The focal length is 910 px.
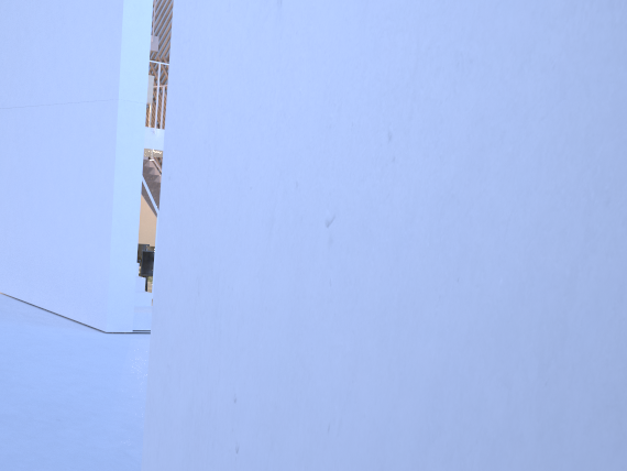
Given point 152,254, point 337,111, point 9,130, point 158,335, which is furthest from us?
point 152,254

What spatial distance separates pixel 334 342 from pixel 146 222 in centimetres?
1063

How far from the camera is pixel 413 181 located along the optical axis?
3.06 feet

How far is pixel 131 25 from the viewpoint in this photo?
587 cm

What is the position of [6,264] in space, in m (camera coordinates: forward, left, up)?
(7.33, 2.45, -0.20)

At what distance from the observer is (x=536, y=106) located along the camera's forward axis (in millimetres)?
831

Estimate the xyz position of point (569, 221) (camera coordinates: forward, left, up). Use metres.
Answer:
(0.79, -0.20, 0.01)

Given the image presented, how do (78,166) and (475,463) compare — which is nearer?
(475,463)

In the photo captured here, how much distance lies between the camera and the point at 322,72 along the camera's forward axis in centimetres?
106

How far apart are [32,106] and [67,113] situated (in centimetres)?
64

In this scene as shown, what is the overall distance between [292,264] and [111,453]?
2205 millimetres

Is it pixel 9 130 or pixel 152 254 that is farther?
pixel 152 254

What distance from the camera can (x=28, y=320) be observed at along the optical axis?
6060mm

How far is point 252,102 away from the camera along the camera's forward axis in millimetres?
1157

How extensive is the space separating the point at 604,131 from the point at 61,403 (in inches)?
130

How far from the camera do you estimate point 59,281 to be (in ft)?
21.2

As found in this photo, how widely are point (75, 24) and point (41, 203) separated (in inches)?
47.5

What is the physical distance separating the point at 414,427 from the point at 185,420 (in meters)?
0.44

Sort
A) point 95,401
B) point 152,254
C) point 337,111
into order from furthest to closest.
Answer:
1. point 152,254
2. point 95,401
3. point 337,111

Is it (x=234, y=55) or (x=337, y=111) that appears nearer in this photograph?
(x=337, y=111)

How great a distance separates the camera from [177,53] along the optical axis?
1301 millimetres

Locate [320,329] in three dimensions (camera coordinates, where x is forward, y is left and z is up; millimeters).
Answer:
(1021, -9, -101)

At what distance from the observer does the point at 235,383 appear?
1.14m
